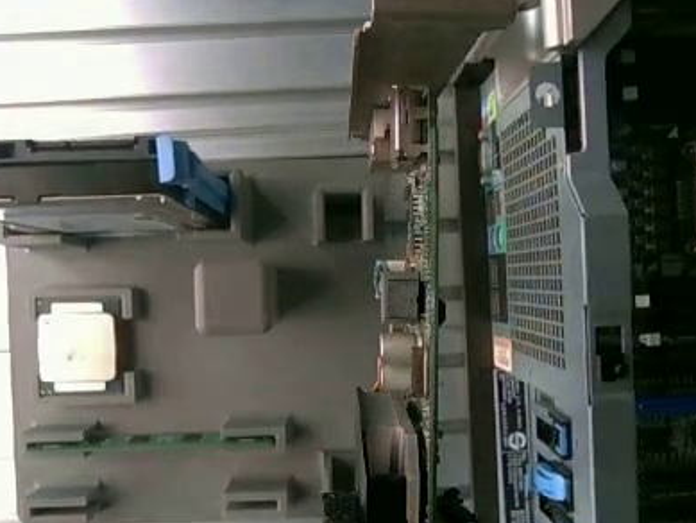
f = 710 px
How far away from the viewer does the gpu located at (385, 495) sit?
1) 51.9 cm
2) 26.2 cm
3) 13.3 cm
Answer:
3
How far from the camera would you say the spot at (521, 455) is?
1) 59.2 cm
2) 88.5 cm
3) 39.7 cm
4) 26.6 cm
Answer:
3
I want to know how far the spot at (61, 226) is from the camera.
1) 60.5 cm
2) 19.3 cm
3) 34.1 cm
Answer:
3
Can you tell how far the spot at (217, 514) is from the camera?
1) 80.9 cm
2) 10.3 cm
3) 40.6 cm
4) 20.4 cm
Answer:
3
Depth to the spot at (487, 389), please.
1) 40.1 cm
2) 58.4 cm
Answer:
1
Compute the norm of the vector from the spot at (61, 226) to the gpu located at (385, 495).
1) 26.1 cm
2) 12.1 cm
3) 56.2 cm
Answer:
1
